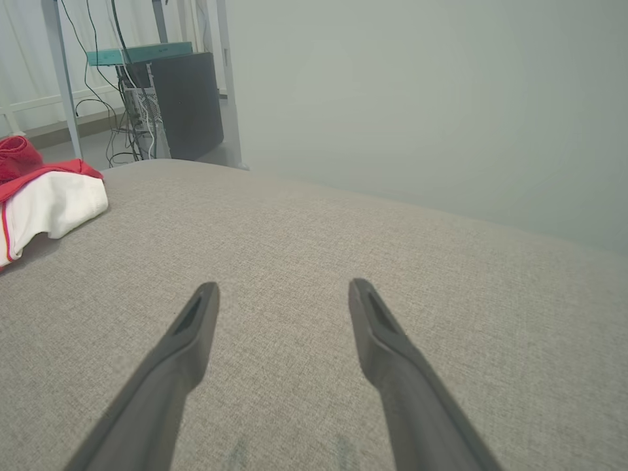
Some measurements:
Which lies at the greater depth: point x=14, y=84 or point x=146, y=170?
Answer:
Point x=14, y=84
Estimate depth: point x=25, y=127. (Unit: cm) A rough figure will do.
Answer:
165 cm
Range to point x=375, y=252? (Unit: cm) A rough figure will do.
Answer:
28 cm
